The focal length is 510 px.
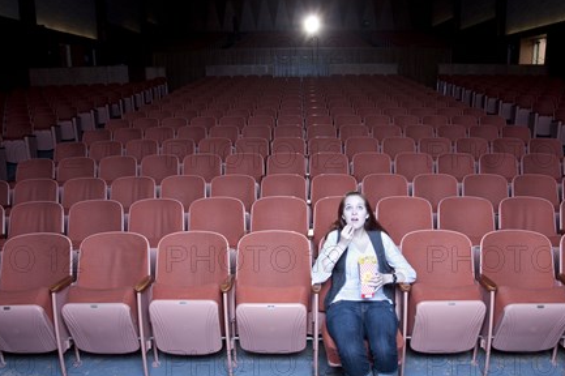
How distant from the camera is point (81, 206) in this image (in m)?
3.46

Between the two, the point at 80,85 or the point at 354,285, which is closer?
the point at 354,285

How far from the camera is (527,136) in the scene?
5569 mm

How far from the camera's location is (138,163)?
500 centimetres

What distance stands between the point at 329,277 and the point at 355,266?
16 centimetres

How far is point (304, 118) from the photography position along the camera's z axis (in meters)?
7.57

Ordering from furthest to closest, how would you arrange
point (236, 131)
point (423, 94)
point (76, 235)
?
point (423, 94) → point (236, 131) → point (76, 235)

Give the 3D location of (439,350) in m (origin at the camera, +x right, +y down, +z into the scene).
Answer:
(0.79, 0.82, 2.54)

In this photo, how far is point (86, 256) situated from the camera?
9.50 feet

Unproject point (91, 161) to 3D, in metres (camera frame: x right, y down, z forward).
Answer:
(-1.75, -0.25, 4.68)

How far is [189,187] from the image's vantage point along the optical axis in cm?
393

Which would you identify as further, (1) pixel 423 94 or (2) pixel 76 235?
(1) pixel 423 94

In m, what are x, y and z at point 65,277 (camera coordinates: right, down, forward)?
(-1.17, 0.48, 2.75)

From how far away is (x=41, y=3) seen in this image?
38.8 ft

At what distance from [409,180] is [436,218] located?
0.96 metres

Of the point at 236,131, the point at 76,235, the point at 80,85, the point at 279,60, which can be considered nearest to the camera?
the point at 76,235

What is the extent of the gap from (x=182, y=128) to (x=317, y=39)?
16.0m

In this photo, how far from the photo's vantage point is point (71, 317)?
249 centimetres

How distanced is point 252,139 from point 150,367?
3.04 m

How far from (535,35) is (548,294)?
1229 cm

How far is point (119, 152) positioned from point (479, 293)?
3.93m

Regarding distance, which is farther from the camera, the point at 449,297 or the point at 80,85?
the point at 80,85

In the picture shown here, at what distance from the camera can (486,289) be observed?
99.0 inches
